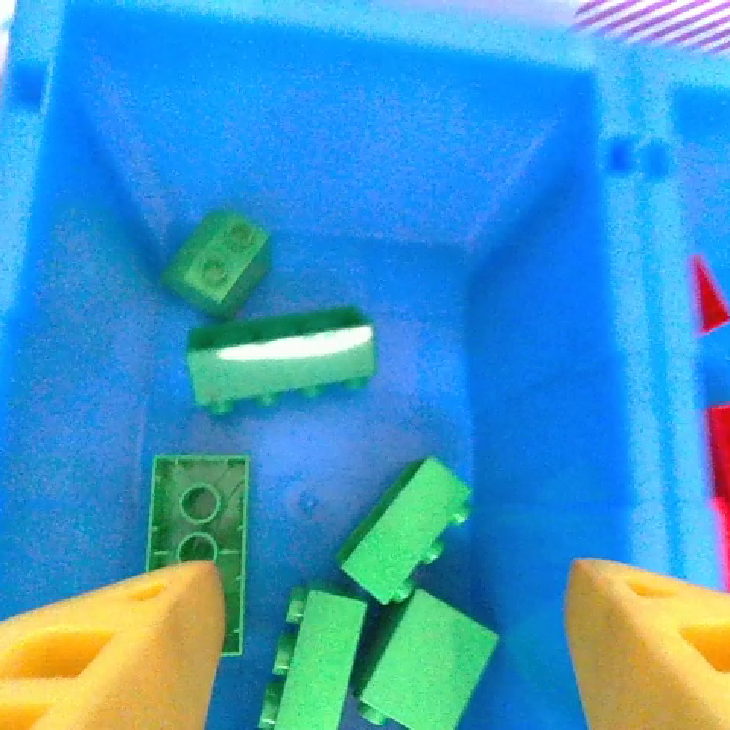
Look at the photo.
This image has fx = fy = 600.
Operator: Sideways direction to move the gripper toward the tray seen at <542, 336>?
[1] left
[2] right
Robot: [2] right
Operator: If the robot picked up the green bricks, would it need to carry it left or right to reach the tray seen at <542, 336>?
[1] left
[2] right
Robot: [2] right
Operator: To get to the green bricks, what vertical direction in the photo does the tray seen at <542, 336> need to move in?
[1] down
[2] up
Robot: [1] down
